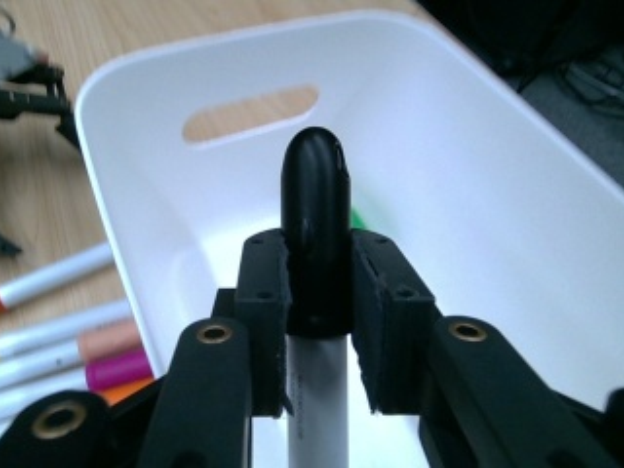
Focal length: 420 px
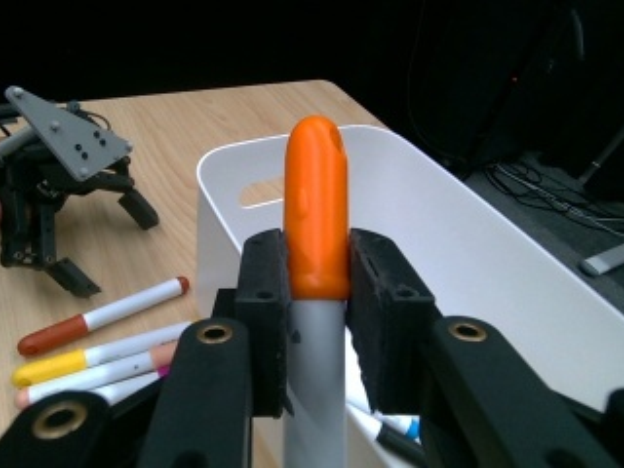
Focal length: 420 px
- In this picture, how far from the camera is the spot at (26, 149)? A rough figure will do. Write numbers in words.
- Twenty-nine centimetres
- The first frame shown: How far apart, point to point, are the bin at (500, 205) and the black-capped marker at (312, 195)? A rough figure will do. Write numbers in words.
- Sixteen centimetres
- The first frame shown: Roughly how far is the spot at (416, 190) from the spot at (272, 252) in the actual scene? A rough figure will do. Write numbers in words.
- Nineteen centimetres
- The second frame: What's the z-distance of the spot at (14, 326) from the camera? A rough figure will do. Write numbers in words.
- Thirty-one centimetres
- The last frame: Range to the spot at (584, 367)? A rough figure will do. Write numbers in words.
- Twenty-seven centimetres
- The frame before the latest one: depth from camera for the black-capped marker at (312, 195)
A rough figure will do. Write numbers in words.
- Ten centimetres
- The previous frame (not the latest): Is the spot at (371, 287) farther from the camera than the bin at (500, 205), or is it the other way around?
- The bin at (500, 205)
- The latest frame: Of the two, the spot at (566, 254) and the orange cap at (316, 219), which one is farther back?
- The spot at (566, 254)
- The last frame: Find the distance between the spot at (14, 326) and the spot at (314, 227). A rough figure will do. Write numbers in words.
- Thirty-two centimetres
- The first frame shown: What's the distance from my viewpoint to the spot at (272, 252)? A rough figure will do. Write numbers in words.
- Nine centimetres
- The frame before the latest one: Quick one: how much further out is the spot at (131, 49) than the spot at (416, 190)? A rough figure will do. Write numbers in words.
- Thirteen centimetres
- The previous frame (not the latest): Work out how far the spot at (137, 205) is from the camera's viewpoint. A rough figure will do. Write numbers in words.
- Twenty-one centimetres
